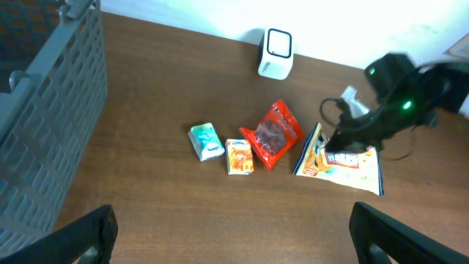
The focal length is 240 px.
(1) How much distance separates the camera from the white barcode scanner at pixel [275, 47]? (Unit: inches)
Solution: 25.8 in
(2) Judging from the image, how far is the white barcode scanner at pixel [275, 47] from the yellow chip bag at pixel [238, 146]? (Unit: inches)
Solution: 12.6 in
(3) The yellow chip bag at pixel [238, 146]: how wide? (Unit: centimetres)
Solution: 5.4 cm
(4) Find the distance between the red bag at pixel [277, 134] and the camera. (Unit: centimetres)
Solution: 55.7 cm
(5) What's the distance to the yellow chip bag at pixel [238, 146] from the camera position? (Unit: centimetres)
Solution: 51.1 cm
